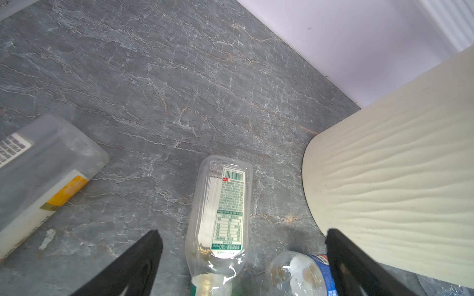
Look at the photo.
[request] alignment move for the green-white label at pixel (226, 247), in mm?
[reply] left by 12 / down by 60
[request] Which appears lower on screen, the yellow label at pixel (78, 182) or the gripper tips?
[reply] the gripper tips
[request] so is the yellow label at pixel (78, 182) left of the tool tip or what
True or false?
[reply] true
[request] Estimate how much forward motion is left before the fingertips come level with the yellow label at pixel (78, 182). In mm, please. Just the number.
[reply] 56
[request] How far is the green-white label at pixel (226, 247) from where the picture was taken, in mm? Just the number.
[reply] 154
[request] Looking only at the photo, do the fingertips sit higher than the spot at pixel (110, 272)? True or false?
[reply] true
